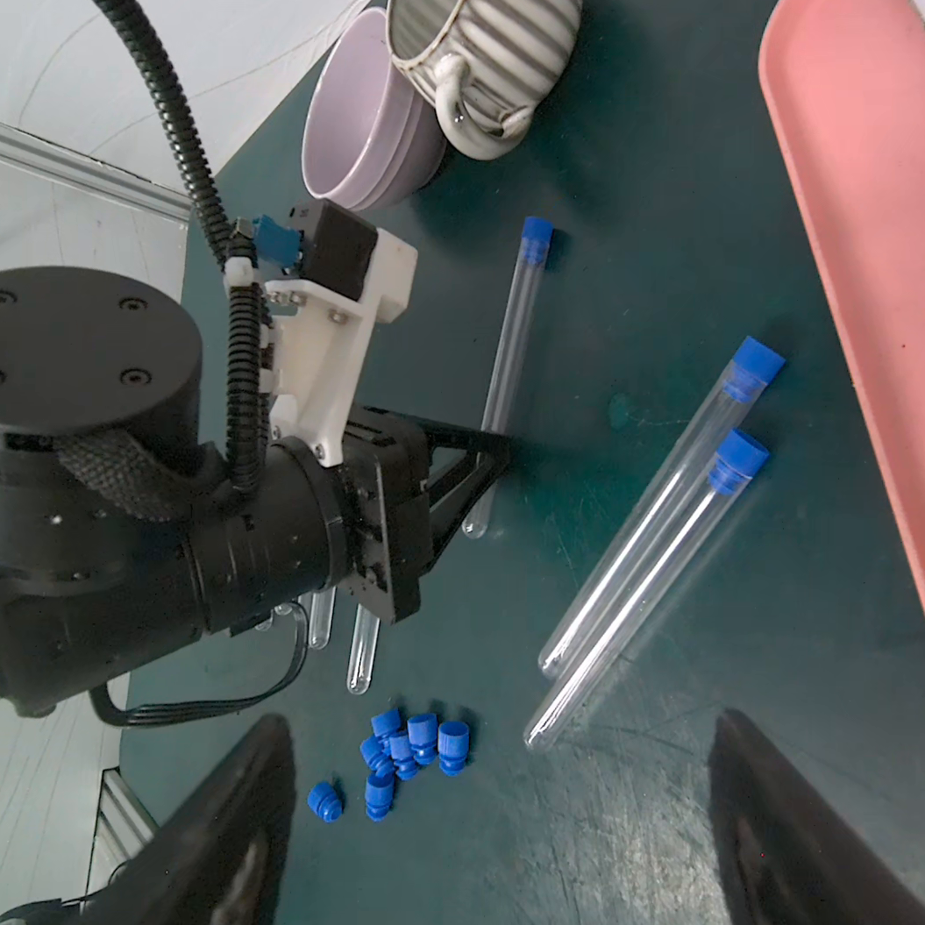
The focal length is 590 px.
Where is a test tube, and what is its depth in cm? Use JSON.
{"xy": [754, 366], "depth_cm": 21.9}
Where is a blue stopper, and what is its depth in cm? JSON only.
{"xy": [322, 797], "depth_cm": 37.3}
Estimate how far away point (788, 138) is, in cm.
21.7
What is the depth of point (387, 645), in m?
0.365
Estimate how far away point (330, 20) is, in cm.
60.6
